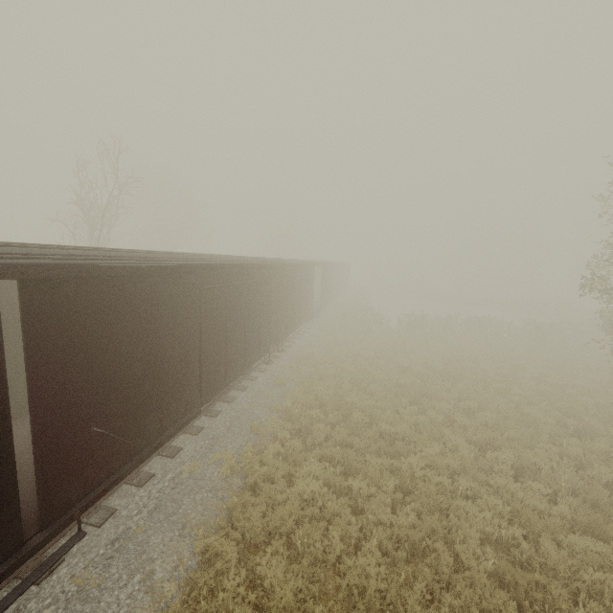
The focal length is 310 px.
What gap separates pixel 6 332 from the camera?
21.0ft

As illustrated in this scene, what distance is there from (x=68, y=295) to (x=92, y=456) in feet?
8.33

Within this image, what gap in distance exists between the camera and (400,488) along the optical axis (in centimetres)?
775

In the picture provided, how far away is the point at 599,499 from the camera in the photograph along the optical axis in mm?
7289

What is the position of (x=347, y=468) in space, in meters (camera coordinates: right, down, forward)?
(1.09, 4.37, 8.24)

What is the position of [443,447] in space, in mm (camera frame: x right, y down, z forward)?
(4081, 4195, 9102)

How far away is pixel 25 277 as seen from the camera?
3520 millimetres

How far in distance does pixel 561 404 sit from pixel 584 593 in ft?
30.1

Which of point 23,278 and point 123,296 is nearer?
point 23,278

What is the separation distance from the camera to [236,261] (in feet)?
31.2

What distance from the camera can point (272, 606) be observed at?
489cm

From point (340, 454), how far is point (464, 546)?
3.52 meters

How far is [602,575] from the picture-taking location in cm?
523

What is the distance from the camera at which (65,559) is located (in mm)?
4984

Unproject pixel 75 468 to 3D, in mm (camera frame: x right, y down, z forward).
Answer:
(-3381, 2373, 4480)

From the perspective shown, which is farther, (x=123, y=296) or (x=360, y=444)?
(x=360, y=444)

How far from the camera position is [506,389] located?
13.6m

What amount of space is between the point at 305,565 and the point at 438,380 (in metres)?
11.3

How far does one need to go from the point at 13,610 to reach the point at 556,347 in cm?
2801

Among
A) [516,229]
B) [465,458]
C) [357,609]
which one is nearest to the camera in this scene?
[357,609]

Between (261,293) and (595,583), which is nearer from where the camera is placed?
(595,583)

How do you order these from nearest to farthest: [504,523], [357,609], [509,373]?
[357,609] < [504,523] < [509,373]
